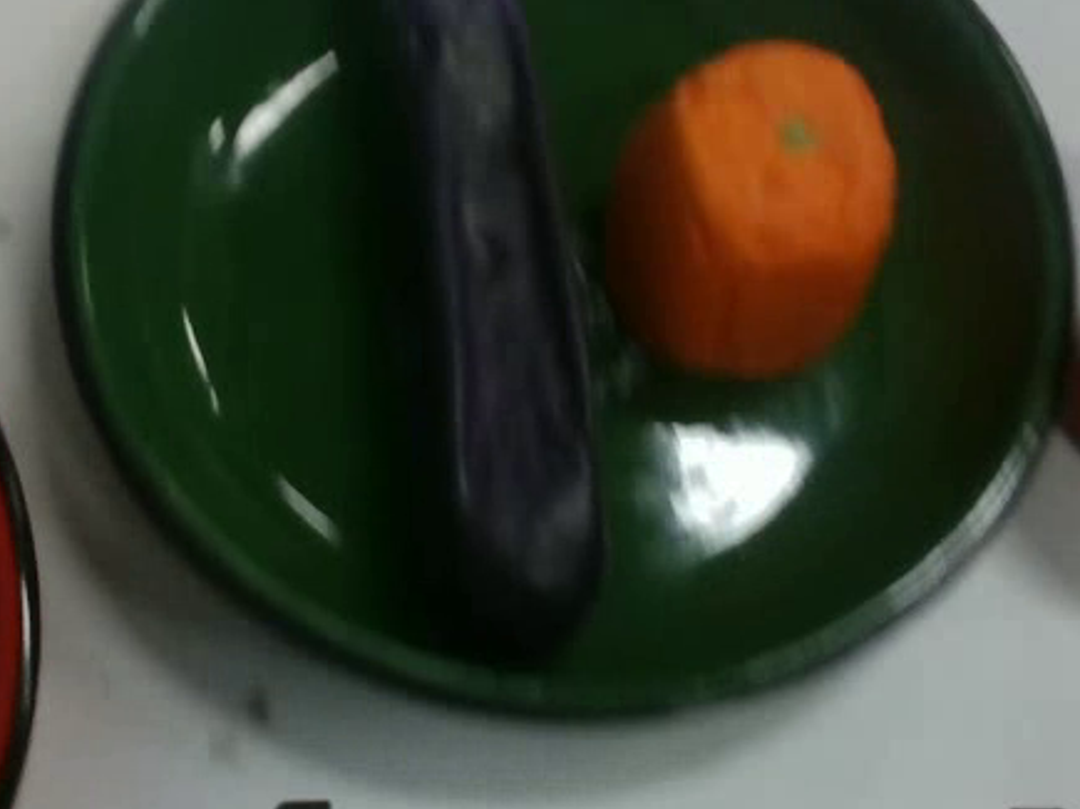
Planning a pinch grasp on the orange: how wide is it? Answer: roughly 63 millimetres
How distant is the purple eggplant near (490,333) from the green plate near (209,358)? Answer: roughly 69 millimetres
